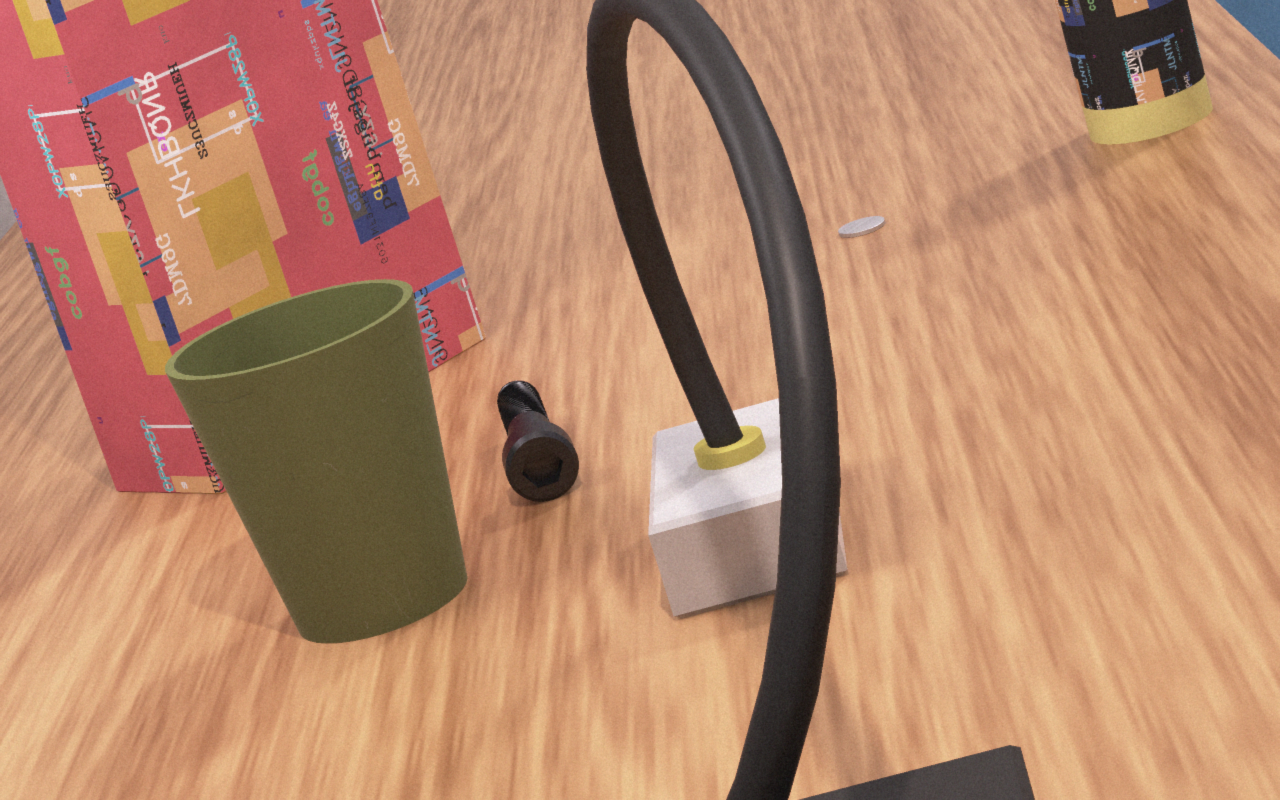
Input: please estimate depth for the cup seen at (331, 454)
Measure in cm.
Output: around 88.8 cm
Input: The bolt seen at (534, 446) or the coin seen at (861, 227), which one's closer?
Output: the bolt
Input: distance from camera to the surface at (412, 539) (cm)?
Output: around 90.8 cm
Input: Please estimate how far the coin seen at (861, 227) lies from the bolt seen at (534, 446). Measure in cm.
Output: around 26.1 cm
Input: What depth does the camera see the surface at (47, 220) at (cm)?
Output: around 110.6 cm
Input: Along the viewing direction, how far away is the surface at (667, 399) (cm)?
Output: around 105.7 cm
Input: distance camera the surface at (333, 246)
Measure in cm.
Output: around 114.8 cm
